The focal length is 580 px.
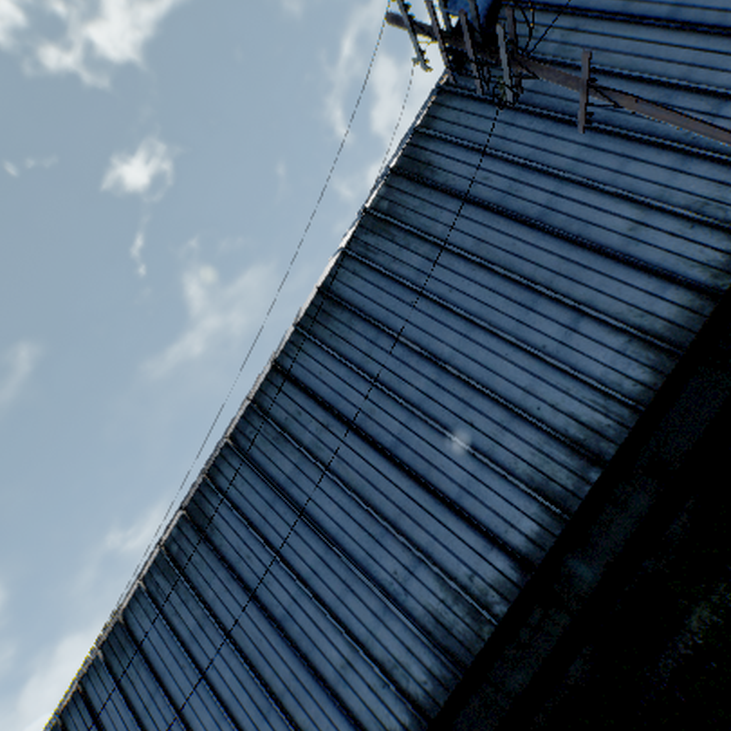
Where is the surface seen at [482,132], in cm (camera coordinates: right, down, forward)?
(333, -672, 1673)

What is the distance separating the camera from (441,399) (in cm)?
1552

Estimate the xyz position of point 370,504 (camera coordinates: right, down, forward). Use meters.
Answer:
(0.10, 3.73, 15.81)

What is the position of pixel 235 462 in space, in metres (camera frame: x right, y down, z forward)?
(-4.20, 3.10, 18.37)

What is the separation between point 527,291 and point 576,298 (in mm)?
1187

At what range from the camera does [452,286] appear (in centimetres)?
1611

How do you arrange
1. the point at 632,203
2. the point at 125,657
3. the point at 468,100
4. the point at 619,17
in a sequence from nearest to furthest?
the point at 632,203
the point at 619,17
the point at 468,100
the point at 125,657

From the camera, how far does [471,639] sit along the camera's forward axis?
45.5 ft

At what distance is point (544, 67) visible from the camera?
31.5 ft

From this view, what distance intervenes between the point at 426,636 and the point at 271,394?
818 centimetres

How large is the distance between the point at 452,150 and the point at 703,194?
659 cm

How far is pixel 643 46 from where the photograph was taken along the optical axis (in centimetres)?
1505

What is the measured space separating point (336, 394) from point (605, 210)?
8561 millimetres

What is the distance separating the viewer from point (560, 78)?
31.2 ft

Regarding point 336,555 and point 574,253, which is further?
point 336,555

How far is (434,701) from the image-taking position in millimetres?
13951

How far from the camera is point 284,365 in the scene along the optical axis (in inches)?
721

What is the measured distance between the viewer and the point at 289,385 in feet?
59.1

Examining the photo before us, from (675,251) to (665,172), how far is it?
2.04 meters

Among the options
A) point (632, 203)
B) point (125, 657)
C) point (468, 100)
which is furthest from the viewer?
point (125, 657)

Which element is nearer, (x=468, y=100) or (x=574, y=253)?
(x=574, y=253)

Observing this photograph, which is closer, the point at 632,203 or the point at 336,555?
the point at 632,203

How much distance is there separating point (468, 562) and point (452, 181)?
10.4 meters
